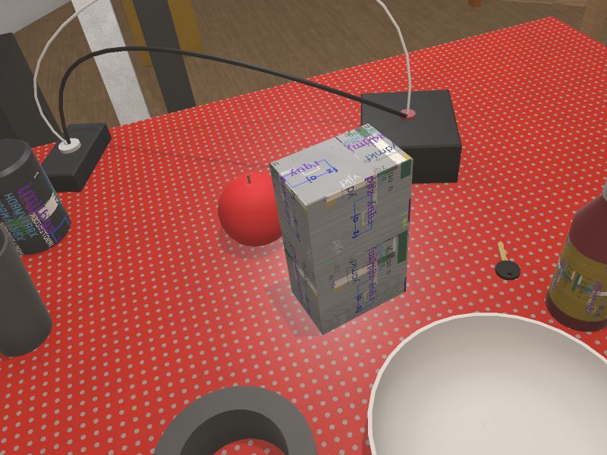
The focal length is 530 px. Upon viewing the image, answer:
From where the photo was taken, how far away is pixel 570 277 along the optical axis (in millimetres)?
426

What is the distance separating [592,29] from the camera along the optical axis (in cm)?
223.6

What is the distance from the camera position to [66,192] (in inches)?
26.20

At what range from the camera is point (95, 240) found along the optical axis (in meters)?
0.60

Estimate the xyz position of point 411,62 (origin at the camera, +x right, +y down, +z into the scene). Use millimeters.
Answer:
(167, -255, 818)

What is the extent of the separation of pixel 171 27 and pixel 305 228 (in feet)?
5.99

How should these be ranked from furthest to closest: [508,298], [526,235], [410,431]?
[526,235] > [508,298] > [410,431]

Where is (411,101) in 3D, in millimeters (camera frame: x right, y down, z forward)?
(130, -151, 639)

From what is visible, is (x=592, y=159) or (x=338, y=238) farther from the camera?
(x=592, y=159)

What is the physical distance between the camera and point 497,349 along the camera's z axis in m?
0.43

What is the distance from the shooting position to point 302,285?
46.8cm

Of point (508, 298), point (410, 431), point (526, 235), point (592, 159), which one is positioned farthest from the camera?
point (592, 159)

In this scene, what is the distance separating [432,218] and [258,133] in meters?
0.28

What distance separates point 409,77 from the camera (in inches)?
23.36

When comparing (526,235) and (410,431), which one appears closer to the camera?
(410,431)

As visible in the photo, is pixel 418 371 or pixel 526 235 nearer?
pixel 418 371

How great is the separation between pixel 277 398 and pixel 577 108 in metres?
0.56

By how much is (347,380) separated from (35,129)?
142.8 cm

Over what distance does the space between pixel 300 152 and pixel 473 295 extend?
21.6cm

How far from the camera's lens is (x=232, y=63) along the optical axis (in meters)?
0.55

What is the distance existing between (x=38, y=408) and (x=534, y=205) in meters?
0.52

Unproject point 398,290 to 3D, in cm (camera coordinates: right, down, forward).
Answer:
(8.9, 5.9, 49.5)

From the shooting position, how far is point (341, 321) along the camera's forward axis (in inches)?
18.82
